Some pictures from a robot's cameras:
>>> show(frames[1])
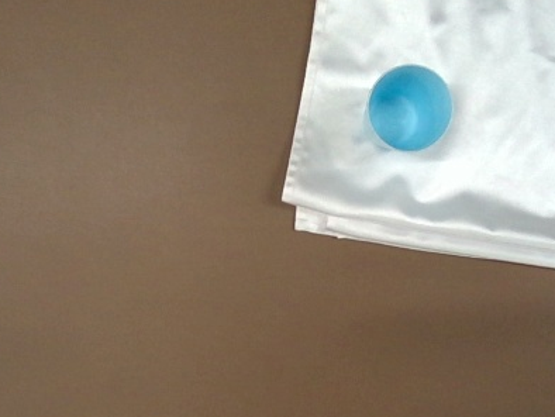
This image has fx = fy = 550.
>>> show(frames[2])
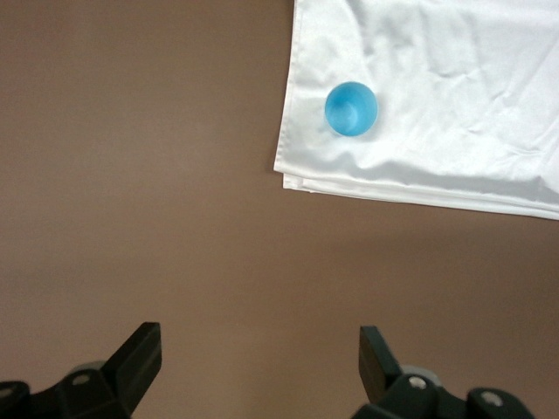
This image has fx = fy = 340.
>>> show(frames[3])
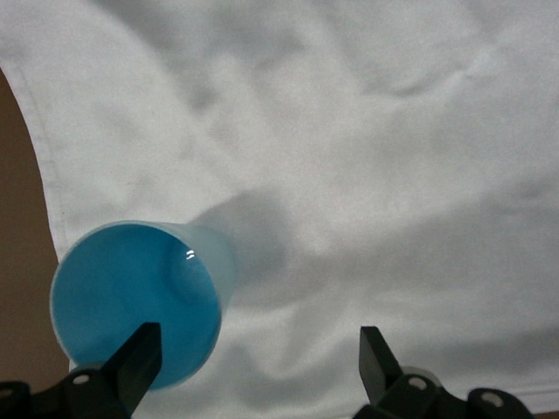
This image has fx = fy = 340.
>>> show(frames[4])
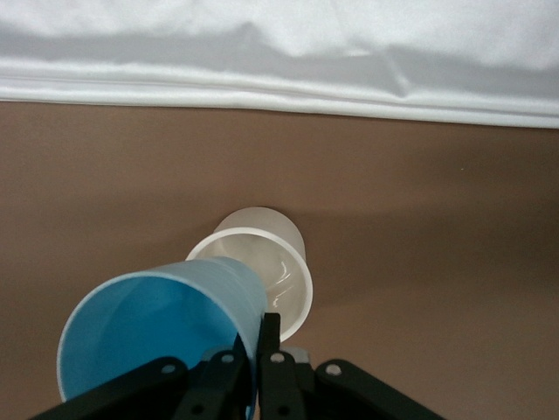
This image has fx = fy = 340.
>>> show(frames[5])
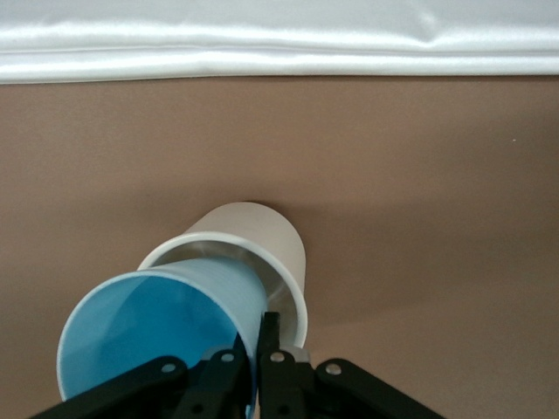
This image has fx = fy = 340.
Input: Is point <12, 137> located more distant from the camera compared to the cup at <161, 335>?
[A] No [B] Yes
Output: [B]
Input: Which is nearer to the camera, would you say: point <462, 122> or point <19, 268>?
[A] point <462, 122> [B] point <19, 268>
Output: [A]
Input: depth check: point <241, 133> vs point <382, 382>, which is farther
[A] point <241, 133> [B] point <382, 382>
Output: [A]
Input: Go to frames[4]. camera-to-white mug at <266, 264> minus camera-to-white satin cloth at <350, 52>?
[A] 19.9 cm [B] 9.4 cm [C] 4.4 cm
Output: [C]
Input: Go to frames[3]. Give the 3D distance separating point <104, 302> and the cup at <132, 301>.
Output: 2.0 cm
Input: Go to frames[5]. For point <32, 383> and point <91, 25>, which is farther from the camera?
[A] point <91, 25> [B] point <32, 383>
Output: [B]
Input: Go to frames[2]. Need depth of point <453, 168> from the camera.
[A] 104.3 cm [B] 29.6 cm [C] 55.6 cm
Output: [C]
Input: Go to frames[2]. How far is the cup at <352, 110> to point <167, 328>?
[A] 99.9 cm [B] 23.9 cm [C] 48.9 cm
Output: [C]
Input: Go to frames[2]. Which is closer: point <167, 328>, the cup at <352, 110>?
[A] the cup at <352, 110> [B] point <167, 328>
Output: [A]
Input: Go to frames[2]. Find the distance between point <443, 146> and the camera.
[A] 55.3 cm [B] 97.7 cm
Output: [A]
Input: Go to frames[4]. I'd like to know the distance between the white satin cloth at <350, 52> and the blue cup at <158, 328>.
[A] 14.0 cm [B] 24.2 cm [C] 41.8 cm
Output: [B]
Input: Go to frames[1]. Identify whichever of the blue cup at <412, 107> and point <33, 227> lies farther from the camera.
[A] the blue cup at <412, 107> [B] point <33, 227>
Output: [B]
